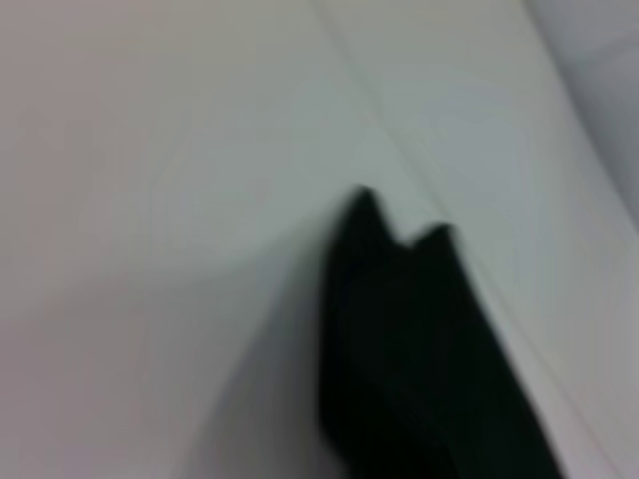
**What is the depth value of point (22, 381) (centimetres)? Answer in JSON.**
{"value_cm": 15.0}

**What is the depth value of point (55, 75) (centimetres)? Answer in JSON.**
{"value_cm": 18.9}

**What is the depth value of point (574, 122) (centimetres)? Answer in JSON.**
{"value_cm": 83.0}

**What is the depth value of point (439, 60) (centimetres)? Answer in JSON.**
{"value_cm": 48.8}

**What is the depth value of point (75, 287) (centimetres)? Answer in JSON.**
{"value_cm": 16.9}

**What is the depth value of point (555, 177) (centimetres)? Answer in JSON.**
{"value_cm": 64.2}

